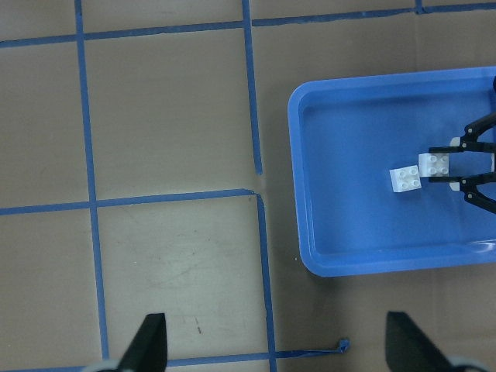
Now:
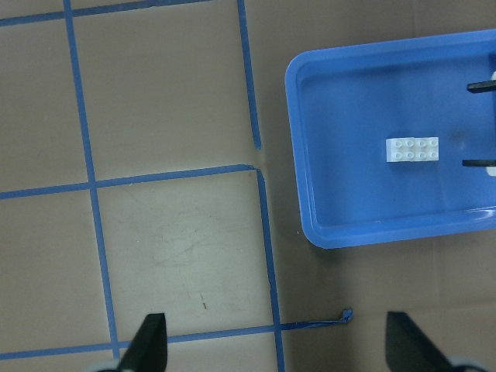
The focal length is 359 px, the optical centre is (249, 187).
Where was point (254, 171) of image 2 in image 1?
[254, 196]
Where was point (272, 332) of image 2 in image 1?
[267, 360]
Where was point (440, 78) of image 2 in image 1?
[441, 111]
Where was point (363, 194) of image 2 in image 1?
[362, 223]
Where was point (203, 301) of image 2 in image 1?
[198, 326]
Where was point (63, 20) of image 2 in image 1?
[75, 43]
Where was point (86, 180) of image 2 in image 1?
[87, 199]
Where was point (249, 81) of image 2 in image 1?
[252, 108]
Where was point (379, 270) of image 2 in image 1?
[377, 300]
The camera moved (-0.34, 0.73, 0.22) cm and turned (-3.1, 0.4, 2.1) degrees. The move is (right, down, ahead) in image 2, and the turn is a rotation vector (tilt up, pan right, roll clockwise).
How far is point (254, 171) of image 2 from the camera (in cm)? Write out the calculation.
In image 1: (254, 196)
Lens distortion: small
Corrected for the turn = (254, 196) rotated by (3.1, -0.4, -2.1) degrees = (251, 176)
Parallax in y = 176 - 171 = 5 px, too small to triangulate
Estimated depth ≈ 51.1 cm
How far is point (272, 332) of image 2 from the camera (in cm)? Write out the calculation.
In image 1: (267, 360)
Lens distortion: small
Corrected for the turn = (267, 360) rotated by (3.1, -0.4, -2.1) degrees = (270, 336)
Parallax in y = 336 - 332 = 4 px, too small to triangulate
Estimated depth ≈ 52.6 cm
